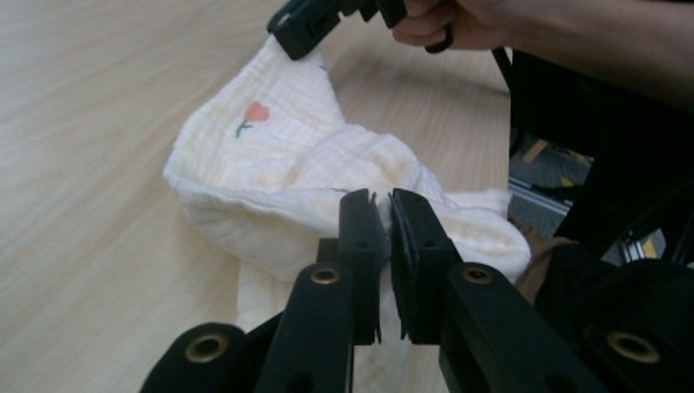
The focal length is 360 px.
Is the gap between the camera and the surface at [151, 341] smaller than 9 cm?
no

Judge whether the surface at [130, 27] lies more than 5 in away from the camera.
yes

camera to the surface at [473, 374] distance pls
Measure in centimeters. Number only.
6.4

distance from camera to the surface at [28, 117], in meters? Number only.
0.198

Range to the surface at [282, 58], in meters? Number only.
0.218

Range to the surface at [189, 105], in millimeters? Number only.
236

